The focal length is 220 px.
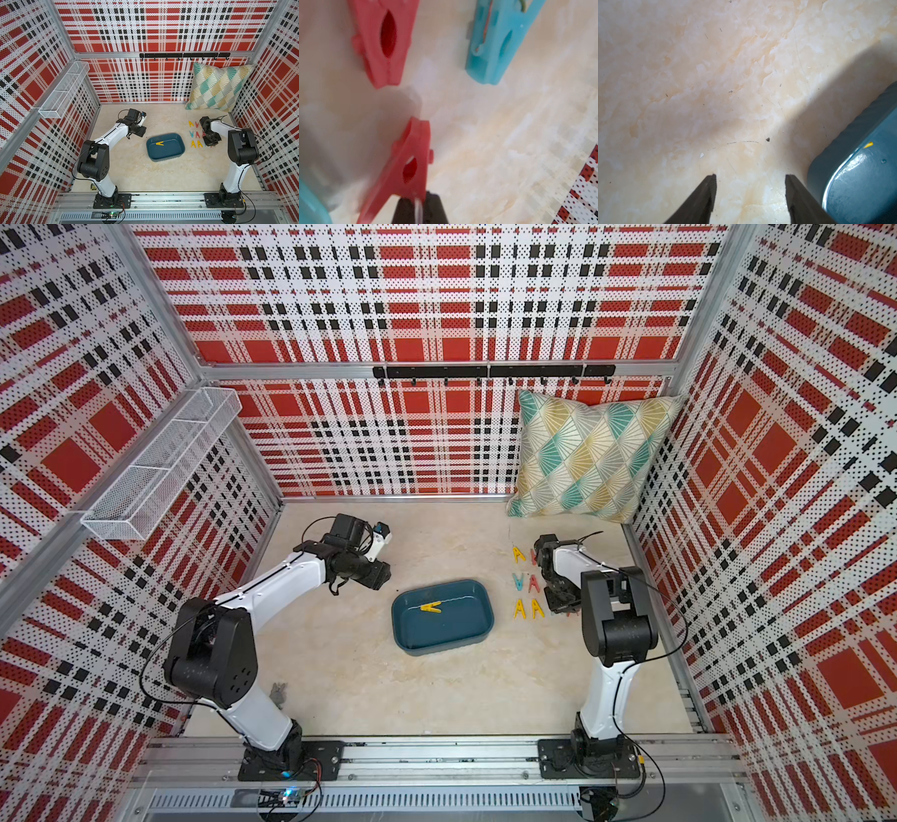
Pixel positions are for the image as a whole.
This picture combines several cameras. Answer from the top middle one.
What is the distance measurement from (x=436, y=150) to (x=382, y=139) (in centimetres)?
3.2

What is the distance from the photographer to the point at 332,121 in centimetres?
7.2

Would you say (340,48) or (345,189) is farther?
(345,189)

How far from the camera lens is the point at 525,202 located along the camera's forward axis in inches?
8.50

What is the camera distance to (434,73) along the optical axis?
0.288 ft

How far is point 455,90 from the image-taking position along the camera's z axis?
0.10 metres

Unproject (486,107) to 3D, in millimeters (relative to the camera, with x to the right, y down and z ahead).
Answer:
(19, -3, 117)

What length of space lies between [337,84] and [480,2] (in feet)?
0.19

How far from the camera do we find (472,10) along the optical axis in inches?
3.29

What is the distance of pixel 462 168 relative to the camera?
0.439 ft

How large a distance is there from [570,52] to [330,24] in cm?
12.9

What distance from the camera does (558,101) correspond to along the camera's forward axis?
156 millimetres

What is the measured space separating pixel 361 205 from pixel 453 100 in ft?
0.20

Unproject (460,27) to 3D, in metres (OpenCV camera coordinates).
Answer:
(0.004, -0.030, 0.084)

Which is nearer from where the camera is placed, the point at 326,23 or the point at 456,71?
the point at 326,23

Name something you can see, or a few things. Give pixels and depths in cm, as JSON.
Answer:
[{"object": "red clothespin", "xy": [407, 163], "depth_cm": 9.0}]

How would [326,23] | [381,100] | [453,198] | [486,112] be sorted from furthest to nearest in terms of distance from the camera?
[453,198] → [486,112] → [381,100] → [326,23]

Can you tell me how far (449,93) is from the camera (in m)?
0.10
